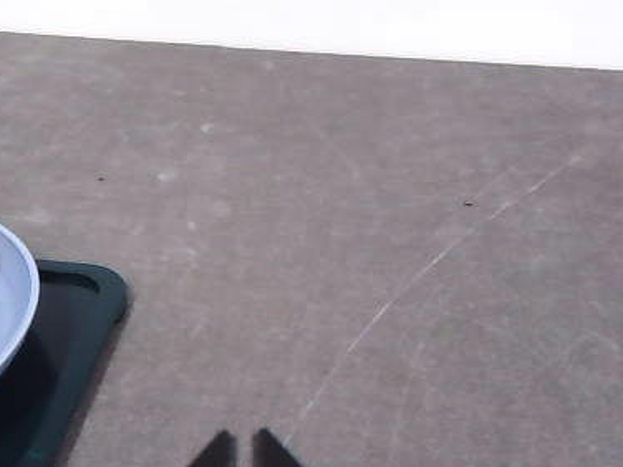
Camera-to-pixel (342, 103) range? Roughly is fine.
602 mm.
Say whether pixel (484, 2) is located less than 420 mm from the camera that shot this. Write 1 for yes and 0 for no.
0
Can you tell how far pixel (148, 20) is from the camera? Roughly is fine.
694 mm.
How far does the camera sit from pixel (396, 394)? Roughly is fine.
312 mm.
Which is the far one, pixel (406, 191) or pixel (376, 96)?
Pixel (376, 96).
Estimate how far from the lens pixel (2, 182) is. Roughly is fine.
440 mm.
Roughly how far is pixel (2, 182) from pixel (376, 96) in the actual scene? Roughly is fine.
309 mm.
